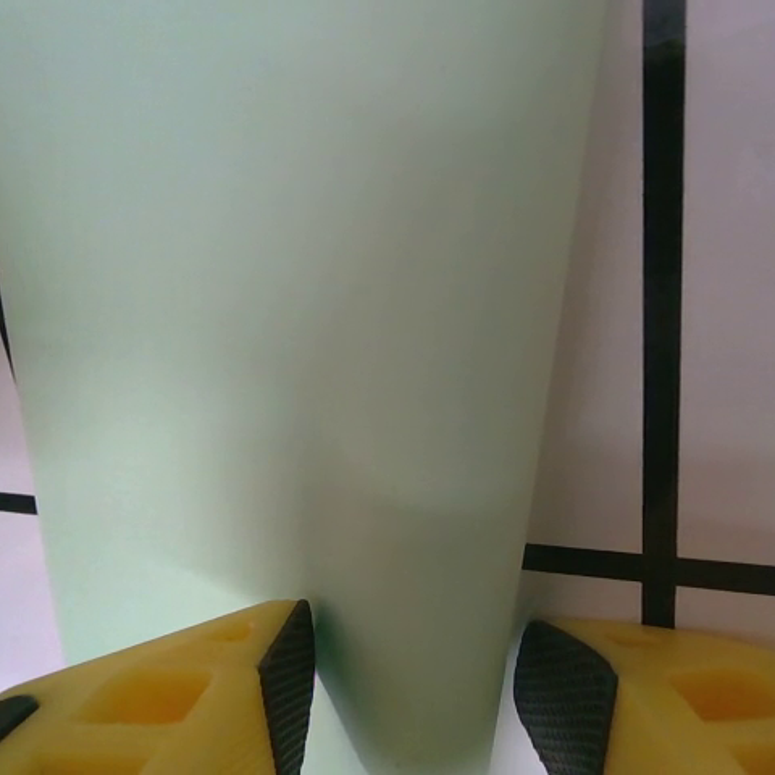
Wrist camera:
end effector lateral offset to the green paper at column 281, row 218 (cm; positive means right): -1.8
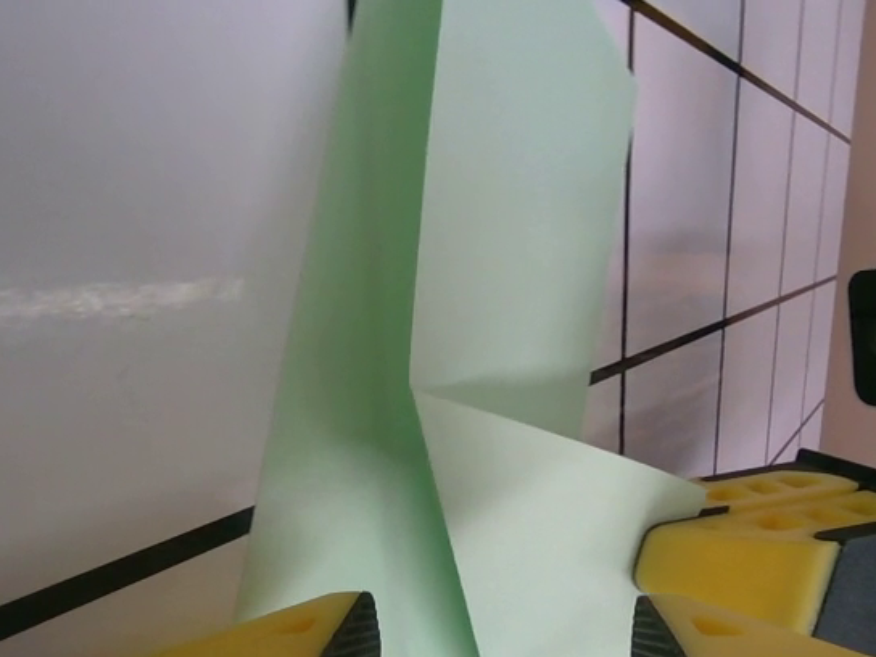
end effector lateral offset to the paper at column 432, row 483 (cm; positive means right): -1.4
